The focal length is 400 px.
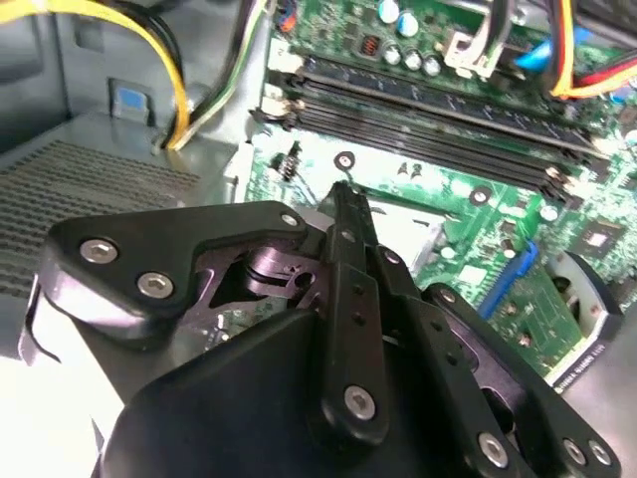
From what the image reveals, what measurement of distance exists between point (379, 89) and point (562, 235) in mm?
139

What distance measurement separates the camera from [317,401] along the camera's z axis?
0.063m

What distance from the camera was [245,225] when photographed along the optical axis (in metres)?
0.101

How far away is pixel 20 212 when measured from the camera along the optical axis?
0.142 meters

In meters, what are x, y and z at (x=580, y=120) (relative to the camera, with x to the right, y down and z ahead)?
(0.124, -0.054, 0.183)

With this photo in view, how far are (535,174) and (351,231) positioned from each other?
0.398ft

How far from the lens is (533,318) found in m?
0.199

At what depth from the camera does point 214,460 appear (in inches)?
2.07

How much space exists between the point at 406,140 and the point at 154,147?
126mm

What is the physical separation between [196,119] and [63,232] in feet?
0.447

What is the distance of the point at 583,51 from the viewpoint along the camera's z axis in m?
0.168

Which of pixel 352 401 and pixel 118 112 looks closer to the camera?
pixel 352 401

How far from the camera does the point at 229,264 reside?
101 mm

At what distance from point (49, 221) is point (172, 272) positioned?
99mm

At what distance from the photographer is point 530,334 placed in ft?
0.653

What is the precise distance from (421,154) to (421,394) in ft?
0.467

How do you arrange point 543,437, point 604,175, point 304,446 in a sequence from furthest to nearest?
1. point 604,175
2. point 543,437
3. point 304,446

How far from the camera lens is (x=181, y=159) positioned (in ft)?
0.648

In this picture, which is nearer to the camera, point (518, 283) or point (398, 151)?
point (398, 151)

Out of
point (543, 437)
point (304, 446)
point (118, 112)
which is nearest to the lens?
point (304, 446)

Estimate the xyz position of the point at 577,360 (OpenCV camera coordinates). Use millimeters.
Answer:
(116, 55, 174)

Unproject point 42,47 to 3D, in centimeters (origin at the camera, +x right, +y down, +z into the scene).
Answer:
(-13.7, -9.4, 19.3)

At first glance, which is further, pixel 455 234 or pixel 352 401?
pixel 455 234
